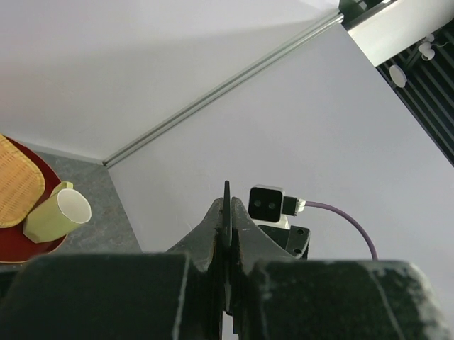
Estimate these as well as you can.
With the gripper opened to 10 centimetres, will the pale green cup at <57, 212> fit between the fingers? (Y/N) -> Y
dist the pale green cup at <57, 212> to the woven mat at <14, 180>? In cm, please. -> 15.4
